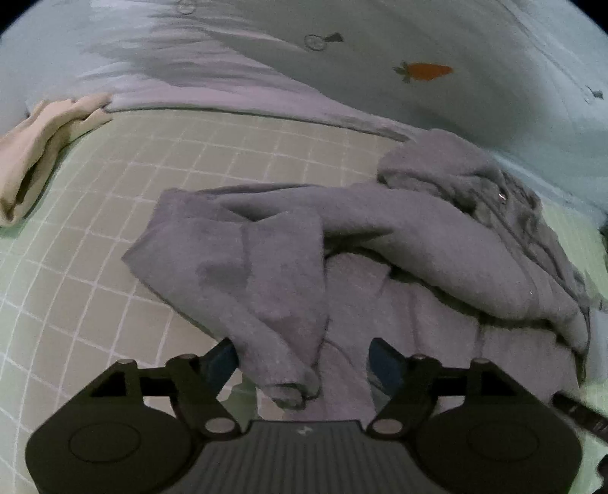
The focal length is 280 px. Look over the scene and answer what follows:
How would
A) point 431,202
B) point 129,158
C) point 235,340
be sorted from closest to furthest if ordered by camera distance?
point 235,340 < point 431,202 < point 129,158

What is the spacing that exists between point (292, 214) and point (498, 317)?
201 millimetres

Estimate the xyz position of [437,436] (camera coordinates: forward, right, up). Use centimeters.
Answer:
(5.3, 3.2, -3.8)

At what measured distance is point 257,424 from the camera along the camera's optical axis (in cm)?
6.2

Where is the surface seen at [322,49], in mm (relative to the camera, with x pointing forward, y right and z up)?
(278, 26, 290)

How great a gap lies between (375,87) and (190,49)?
0.266 metres

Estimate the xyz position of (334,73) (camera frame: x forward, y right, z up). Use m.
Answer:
(0.307, 0.043, 0.270)

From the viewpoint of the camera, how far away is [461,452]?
0.152ft

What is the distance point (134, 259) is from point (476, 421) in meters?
0.222

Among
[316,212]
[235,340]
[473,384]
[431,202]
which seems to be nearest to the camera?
[473,384]

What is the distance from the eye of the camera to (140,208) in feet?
0.759

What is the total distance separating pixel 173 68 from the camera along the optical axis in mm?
297

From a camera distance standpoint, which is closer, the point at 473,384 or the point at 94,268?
the point at 473,384

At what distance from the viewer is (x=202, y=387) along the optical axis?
0.261ft

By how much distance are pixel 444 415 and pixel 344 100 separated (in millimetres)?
401

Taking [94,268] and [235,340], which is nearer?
[235,340]

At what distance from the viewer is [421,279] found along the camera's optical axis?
22.8cm

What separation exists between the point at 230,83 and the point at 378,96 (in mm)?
209

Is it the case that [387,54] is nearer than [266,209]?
No

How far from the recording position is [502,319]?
0.226 meters

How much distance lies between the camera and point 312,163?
11.46 inches

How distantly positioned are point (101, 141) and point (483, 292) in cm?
45.6

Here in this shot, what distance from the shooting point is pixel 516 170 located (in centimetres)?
35.9
